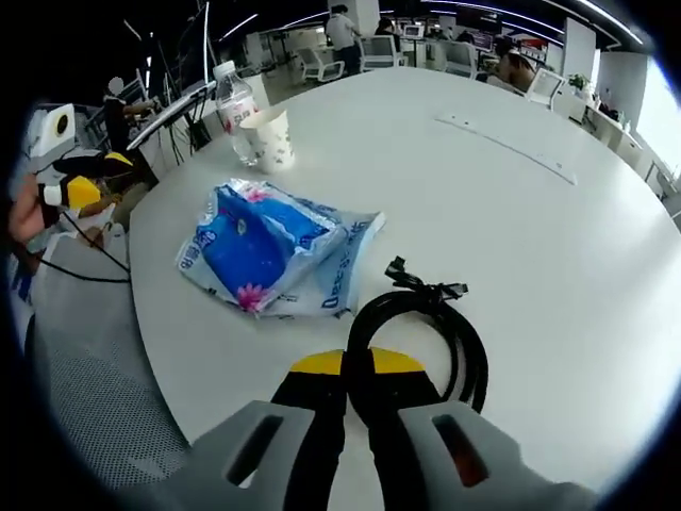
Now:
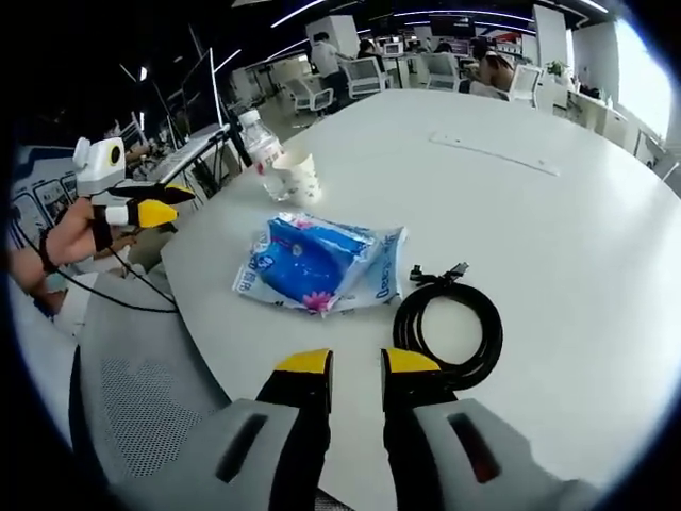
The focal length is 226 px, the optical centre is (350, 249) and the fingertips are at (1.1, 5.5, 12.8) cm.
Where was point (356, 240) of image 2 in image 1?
[315, 222]
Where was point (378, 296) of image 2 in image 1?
[324, 305]
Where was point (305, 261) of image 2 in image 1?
[249, 242]
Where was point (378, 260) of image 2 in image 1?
[336, 252]
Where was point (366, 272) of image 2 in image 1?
[318, 266]
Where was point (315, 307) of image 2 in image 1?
[245, 305]
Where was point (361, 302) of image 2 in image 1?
[303, 308]
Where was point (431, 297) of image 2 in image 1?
[396, 314]
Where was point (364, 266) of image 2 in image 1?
[313, 259]
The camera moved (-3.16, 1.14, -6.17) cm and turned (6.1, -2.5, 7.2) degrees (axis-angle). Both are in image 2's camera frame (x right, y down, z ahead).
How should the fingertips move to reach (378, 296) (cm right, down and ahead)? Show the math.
In image 1: (324, 305)
Lens distortion: small
Without the rotation = (324, 305) rotated by (-6.1, 2.5, -7.2) degrees = (342, 333)
Shift in y = 333 − 296 = 37 px
Pixels from centre = 333 − 249 = 84 px
Depth = (focal length × move down − pixels from centre × move ahead) ÷ shift = (226 × 1.14 − 84 × (-6.17)) ÷ 37 = (257.64 − (-518.28)) ÷ 37 = 775.92 ÷ 37 = 21.0 cm
Right of the camera = (x − centre x) × depth ÷ focal length = (378 − 350) × 21.0 ÷ 226 = 2.6 cm
Down from the camera = (y − centre y) × depth ÷ focal length = (296 − 249) × 21.0 ÷ 226 = 4.4 cm
Offset = (right, down, depth) − fingertips = (2.6, 4.4, 21.0) − (1.1, 5.5, 12.8) = (1.5, -1.1, 8.2) cm
Is that point where the fingertips would close? no
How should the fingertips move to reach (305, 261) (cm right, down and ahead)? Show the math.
In image 1: (249, 242)
Lens distortion: too large to triangulate
Estimated depth ≈ 25.4 cm
Right of the camera = (x − centre x) × depth ÷ focal length = (305 − 350) × 25.4 ÷ 226 = -5.1 cm
Down from the camera = (y − centre y) × depth ÷ focal length = (261 − 249) × 25.4 ÷ 226 = 1.3 cm
Offset = (right, down, depth) − fingertips = (-5.1, 1.3, 25.4) − (1.1, 5.5, 12.8) = (-6.2, -4.2, 12.6) cm
Is that point where the fingertips would close? no
